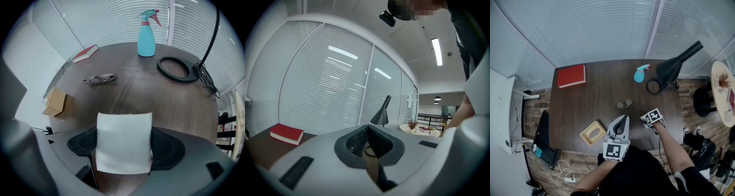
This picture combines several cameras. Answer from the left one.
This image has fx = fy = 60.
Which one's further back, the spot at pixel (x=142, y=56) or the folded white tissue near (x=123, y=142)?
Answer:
the spot at pixel (x=142, y=56)
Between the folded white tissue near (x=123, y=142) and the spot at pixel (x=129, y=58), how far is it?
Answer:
29.8 cm
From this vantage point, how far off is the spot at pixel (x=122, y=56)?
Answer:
25.4 cm
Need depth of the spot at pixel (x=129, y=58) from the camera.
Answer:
23.6 cm
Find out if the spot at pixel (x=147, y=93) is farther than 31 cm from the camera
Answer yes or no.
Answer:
no
